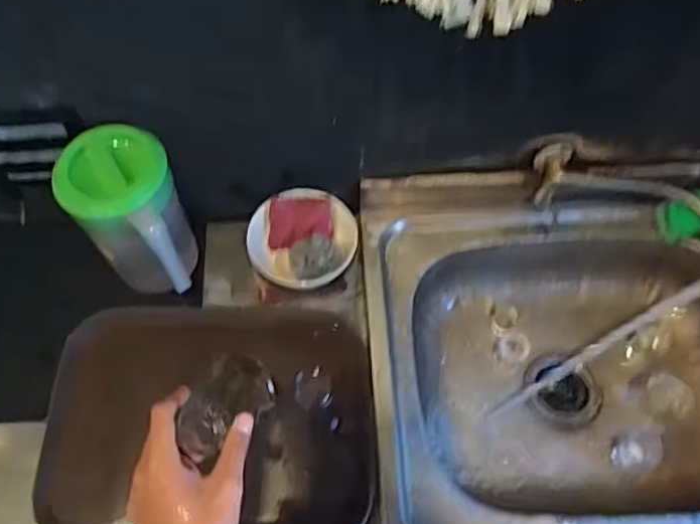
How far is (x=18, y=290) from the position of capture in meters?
0.875

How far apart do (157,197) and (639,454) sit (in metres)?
0.707

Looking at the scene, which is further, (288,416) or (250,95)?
(288,416)

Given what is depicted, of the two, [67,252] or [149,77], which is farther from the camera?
[67,252]

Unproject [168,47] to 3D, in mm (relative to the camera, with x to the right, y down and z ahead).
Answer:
(-189, -223, 607)

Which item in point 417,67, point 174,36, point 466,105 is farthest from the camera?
point 466,105

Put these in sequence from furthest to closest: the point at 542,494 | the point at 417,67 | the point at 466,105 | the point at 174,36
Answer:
the point at 542,494, the point at 466,105, the point at 417,67, the point at 174,36

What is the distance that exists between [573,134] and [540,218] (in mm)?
135

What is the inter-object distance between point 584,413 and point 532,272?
22.4cm

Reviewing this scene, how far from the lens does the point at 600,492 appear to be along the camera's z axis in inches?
32.75

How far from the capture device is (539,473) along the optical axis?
0.844m

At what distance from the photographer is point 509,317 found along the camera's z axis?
889mm

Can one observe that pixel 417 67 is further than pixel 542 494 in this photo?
No

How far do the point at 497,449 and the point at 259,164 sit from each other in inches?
20.59

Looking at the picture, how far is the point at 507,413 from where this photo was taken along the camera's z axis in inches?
34.23

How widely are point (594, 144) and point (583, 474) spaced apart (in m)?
0.450

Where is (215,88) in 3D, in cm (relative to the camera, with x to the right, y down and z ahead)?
(-15.4, -19.8, 66.6)

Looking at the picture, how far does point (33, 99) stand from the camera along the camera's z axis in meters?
0.664

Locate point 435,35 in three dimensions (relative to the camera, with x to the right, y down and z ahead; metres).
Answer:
(0.087, -0.234, 0.622)

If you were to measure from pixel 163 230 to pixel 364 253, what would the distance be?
0.991ft

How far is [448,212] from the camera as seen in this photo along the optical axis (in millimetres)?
885

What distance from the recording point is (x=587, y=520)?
2.305 ft

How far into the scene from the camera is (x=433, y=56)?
2.121 feet
